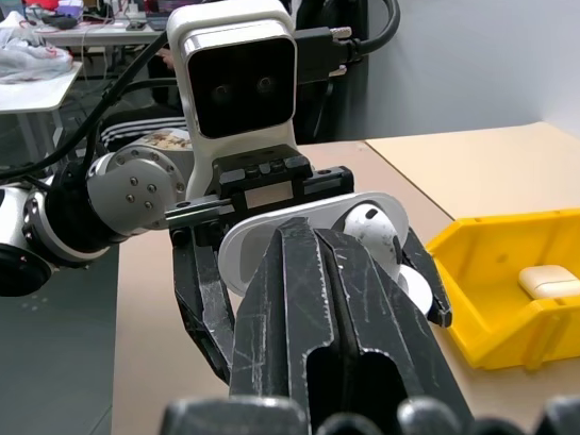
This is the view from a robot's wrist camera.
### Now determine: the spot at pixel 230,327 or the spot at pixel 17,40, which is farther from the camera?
spot at pixel 17,40

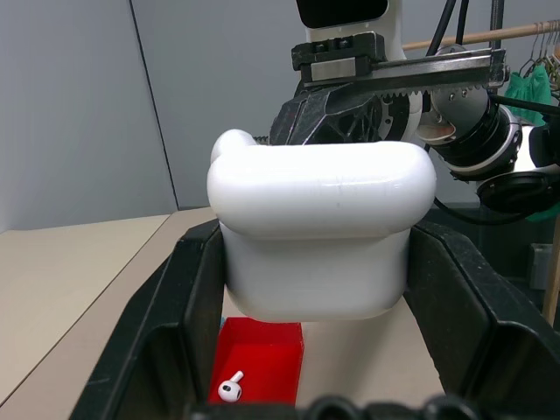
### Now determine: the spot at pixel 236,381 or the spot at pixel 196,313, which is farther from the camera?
spot at pixel 236,381

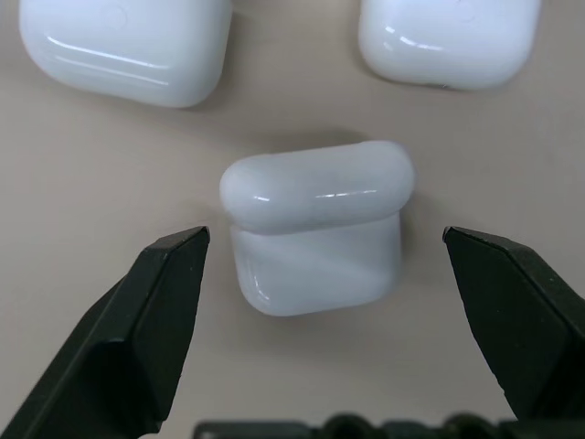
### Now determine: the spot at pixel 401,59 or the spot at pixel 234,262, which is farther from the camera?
spot at pixel 234,262

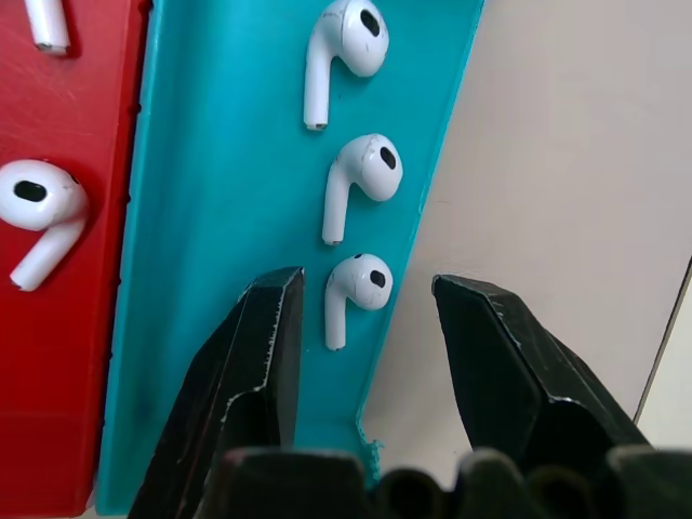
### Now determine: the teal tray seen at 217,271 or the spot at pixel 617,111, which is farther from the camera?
spot at pixel 617,111

